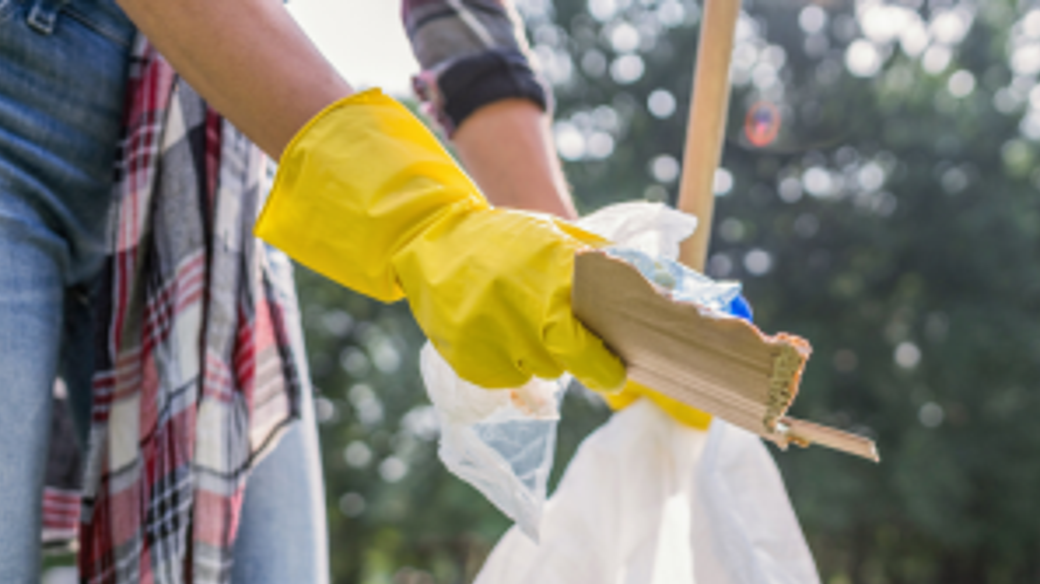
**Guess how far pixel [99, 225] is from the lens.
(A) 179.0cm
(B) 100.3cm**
B

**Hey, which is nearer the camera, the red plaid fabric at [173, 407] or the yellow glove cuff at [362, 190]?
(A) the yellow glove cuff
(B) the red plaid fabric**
A

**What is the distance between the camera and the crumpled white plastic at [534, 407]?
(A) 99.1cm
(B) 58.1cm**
A

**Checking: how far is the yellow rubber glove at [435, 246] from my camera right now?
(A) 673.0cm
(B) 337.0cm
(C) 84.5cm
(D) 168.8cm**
C

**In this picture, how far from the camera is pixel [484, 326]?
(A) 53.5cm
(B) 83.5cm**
B

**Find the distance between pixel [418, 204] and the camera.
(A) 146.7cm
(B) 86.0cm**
B

